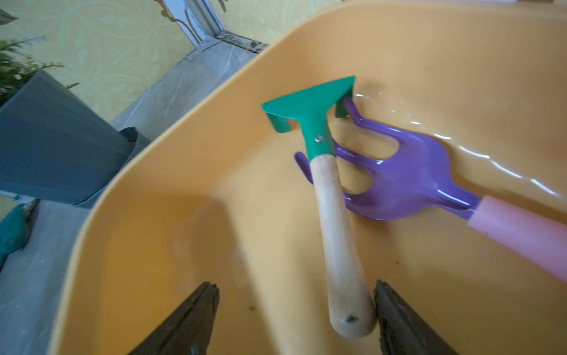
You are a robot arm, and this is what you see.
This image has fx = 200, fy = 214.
[INFO] point column 97, row 101 distance to camera: 458 mm
[INFO] point column 425, row 51 distance from point column 75, row 172: 366 mm
[INFO] point column 236, row 324 range from camera: 135 mm
[INFO] which farther point column 309, row 266 vs point column 75, row 172: point column 75, row 172
[INFO] point column 97, row 101 to point column 309, row 266 dist: 600 mm
